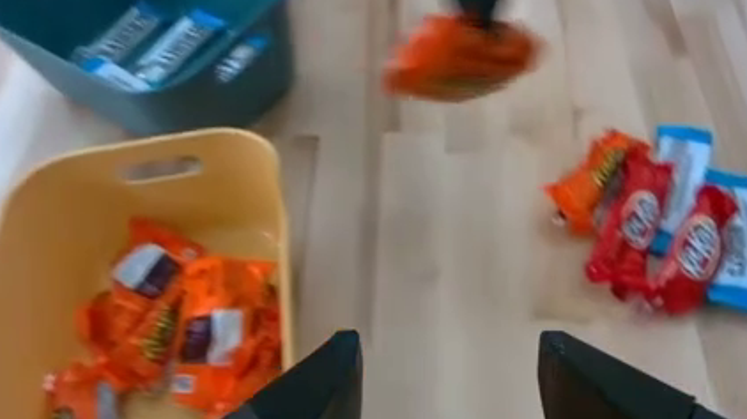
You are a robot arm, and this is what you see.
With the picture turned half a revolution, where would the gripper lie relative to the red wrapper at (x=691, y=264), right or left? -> right
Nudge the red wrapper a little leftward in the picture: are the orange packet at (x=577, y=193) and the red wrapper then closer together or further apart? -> closer together
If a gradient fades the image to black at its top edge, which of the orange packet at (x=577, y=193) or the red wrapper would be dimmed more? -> the orange packet
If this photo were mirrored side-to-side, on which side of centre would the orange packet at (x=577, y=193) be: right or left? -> left
